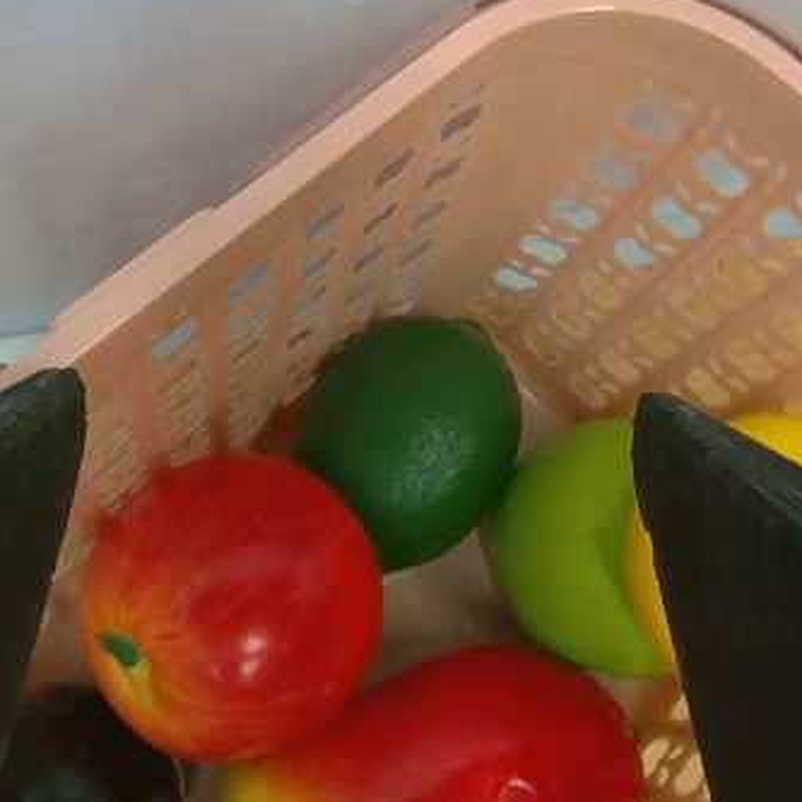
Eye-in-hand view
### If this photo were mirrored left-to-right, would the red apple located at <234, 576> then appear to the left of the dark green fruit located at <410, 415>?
No

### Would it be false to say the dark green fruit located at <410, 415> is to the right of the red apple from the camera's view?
No

